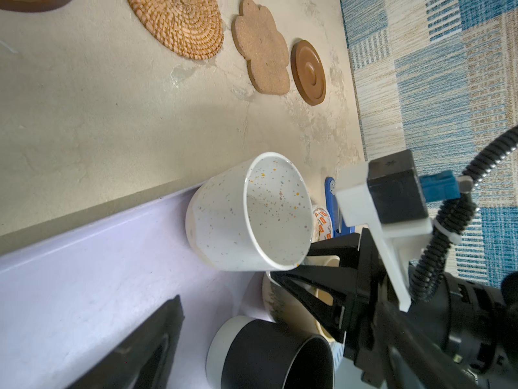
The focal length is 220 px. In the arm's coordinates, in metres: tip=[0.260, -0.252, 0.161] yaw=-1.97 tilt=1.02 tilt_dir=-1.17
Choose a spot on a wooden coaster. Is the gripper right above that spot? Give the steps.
Wooden coaster: at (308, 72)
Going straight down, the gripper lands at: (148, 275)
Error right in the picture ~ 0.240 m
Error up in the picture ~ 0.315 m
Picture right, in the arm's axes = (cos(yaw), sin(yaw)) = (cos(-1.97), sin(-1.97)) = (-0.389, -0.921)
Picture up, in the arm's axes = (-sin(yaw), cos(yaw)) = (0.921, -0.389)
Move = error right * picture right + error up * picture up = 0.240 * (-0.389, -0.921) + 0.315 * (0.921, -0.389) = (0.197, -0.344) m
Goal = tip + move = (0.260, -0.252) + (0.197, -0.344) = (0.457, -0.596) m
Length of the move = sqrt(0.197**2 + (-0.344)**2) = 0.396 m
Lined up (within 0.02 m)? 0.396 >= 0.02, so no
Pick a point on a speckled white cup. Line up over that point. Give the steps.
Speckled white cup: at (235, 219)
Going straight down, the gripper lands at: (148, 275)
Error right in the picture ~ 0.022 m
Error up in the picture ~ 0.042 m
Picture right, in the arm's axes = (cos(yaw), sin(yaw)) = (cos(-1.97), sin(-1.97)) = (-0.389, -0.921)
Picture up, in the arm's axes = (-sin(yaw), cos(yaw)) = (0.921, -0.389)
Move = error right * picture right + error up * picture up = 0.022 * (-0.389, -0.921) + 0.042 * (0.921, -0.389) = (0.030, -0.037) m
Goal = tip + move = (0.260, -0.252) + (0.030, -0.037) = (0.290, -0.289) m
Length of the move = sqrt(0.030**2 + (-0.037)**2) = 0.048 m
Already lined up (within 0.02 m)? 0.048 >= 0.02, so no
